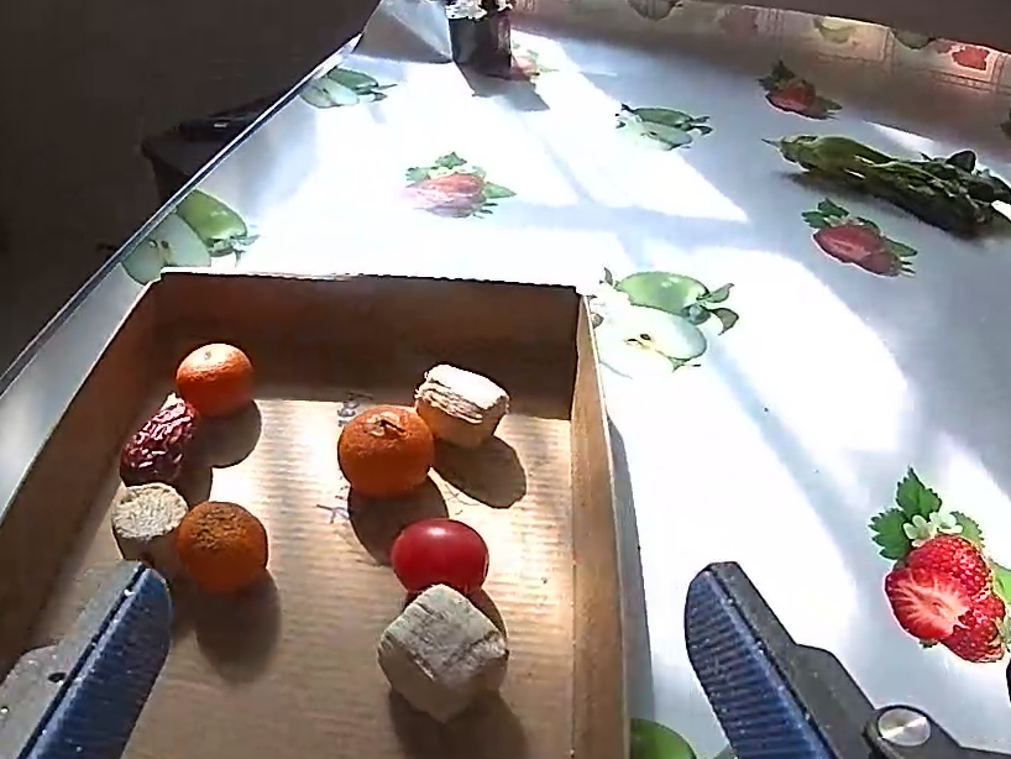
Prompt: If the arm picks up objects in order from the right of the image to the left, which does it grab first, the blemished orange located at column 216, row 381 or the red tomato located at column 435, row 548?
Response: the red tomato

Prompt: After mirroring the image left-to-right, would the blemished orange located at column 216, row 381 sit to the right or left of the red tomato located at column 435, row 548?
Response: right

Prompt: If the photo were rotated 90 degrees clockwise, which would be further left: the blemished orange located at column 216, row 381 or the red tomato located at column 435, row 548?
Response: the red tomato

